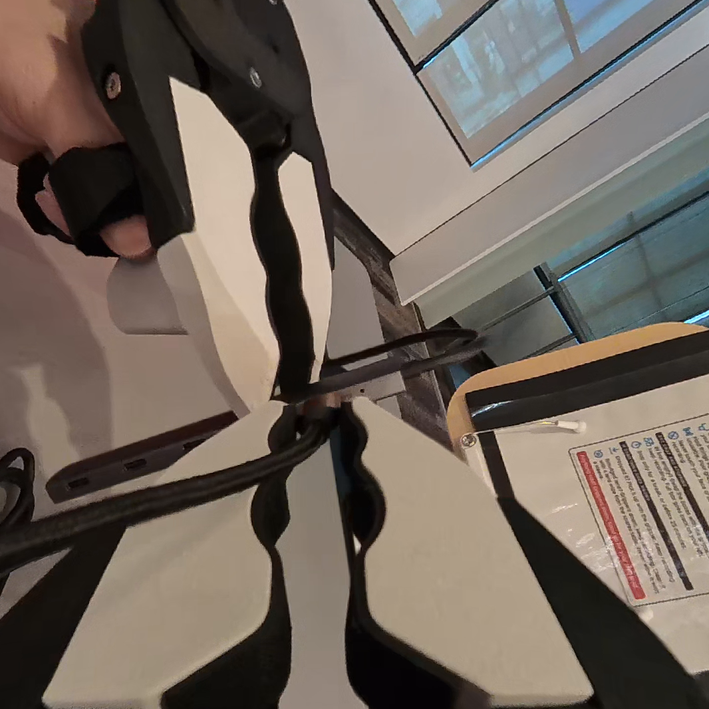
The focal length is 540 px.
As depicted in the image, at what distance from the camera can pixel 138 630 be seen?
0.212 ft

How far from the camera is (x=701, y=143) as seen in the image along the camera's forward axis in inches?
131.04

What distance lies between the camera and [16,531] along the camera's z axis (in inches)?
2.43

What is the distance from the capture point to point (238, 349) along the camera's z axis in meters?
0.150

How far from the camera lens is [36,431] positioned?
28.5 centimetres

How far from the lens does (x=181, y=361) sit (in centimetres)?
41.4

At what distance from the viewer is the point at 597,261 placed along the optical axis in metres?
4.488

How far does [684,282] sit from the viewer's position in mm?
4867

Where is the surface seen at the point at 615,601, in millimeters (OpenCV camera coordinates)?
(37, 36, 73)

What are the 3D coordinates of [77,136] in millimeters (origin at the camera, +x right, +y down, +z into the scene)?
(-80, -59, 161)

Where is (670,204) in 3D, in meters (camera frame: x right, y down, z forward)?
(2.212, -0.977, 4.168)

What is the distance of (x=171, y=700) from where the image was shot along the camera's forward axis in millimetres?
57

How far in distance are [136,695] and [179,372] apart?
1.205ft
